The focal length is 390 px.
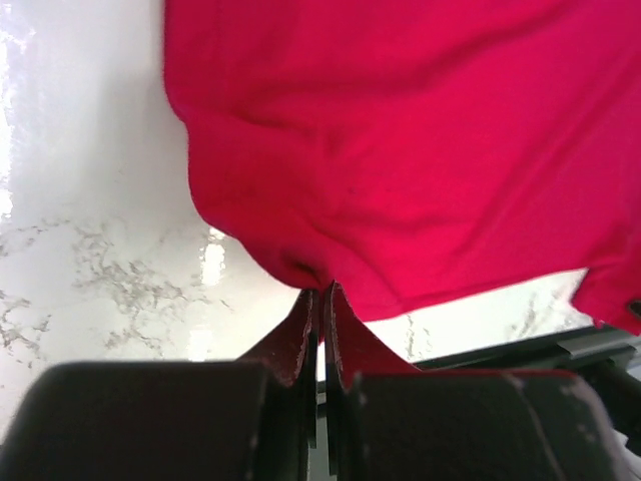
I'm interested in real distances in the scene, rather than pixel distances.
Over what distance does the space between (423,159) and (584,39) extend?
0.128 m

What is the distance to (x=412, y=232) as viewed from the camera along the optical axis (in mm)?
233

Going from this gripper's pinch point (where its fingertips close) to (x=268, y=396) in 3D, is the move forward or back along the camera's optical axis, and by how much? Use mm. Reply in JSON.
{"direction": "back", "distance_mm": 110}

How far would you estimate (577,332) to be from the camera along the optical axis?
43.6 centimetres

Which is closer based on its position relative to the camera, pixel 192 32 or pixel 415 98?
pixel 192 32

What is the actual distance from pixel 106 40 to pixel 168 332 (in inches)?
4.79

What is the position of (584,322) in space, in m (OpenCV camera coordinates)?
(0.284, 0.088, 0.427)

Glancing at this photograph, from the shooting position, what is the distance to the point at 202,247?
17.3 centimetres

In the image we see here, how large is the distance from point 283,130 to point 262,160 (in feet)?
0.052

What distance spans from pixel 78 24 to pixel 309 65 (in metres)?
0.081

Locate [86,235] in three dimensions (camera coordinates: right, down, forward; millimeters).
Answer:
(-91, -2, 148)

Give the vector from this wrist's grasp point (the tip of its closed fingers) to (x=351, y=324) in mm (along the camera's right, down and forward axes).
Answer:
(8, 2, -48)

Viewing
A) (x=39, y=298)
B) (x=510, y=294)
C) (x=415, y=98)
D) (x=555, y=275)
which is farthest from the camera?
(x=555, y=275)

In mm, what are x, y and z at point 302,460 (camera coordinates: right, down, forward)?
(-4, 39, 69)

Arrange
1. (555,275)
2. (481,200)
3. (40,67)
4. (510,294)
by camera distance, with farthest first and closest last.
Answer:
(555,275)
(510,294)
(481,200)
(40,67)

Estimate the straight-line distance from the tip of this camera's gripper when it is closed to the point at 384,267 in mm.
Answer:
93

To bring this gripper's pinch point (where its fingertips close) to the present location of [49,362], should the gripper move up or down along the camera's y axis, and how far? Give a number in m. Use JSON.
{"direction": "down", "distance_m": 0.032}

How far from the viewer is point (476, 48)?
0.198 meters

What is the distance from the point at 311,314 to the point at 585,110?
25.8 centimetres

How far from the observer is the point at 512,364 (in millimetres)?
382

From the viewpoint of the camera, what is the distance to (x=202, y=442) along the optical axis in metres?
0.030

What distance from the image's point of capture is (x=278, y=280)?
0.197 m

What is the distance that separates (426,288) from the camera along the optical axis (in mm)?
262

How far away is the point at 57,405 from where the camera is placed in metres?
0.032

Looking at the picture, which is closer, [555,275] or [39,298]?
[39,298]

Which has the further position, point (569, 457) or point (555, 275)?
point (555, 275)

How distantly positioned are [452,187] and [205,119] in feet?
0.491
